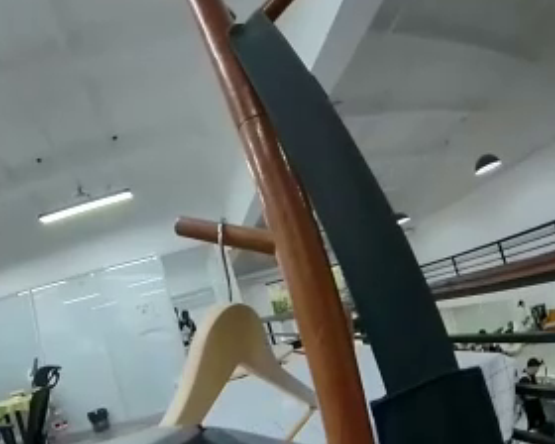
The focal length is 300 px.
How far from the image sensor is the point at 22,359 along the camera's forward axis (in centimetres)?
315.2

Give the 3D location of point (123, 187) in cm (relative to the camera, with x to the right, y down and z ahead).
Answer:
(-238.8, -62.8, 438.7)

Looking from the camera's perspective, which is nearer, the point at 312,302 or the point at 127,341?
the point at 312,302

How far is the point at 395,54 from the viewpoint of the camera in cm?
371.2

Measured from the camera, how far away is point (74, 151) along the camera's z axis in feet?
10.822

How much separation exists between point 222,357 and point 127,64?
10.771 ft

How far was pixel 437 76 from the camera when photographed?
4241mm

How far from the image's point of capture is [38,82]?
2.271 metres

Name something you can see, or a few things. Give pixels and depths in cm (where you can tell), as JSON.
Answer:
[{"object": "hanger", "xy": [228, 359]}, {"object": "rack", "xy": [278, 217], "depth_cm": 19.9}]

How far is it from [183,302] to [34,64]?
3.744 m

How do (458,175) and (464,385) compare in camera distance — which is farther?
(458,175)

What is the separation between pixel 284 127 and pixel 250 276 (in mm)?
6034

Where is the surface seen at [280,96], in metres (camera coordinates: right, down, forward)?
(0.004, -0.083, 0.200)

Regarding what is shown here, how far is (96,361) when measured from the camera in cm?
351.1

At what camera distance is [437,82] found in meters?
4.372

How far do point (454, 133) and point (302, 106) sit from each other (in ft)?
21.667

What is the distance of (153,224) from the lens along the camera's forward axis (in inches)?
178.26

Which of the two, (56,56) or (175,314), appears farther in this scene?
(175,314)
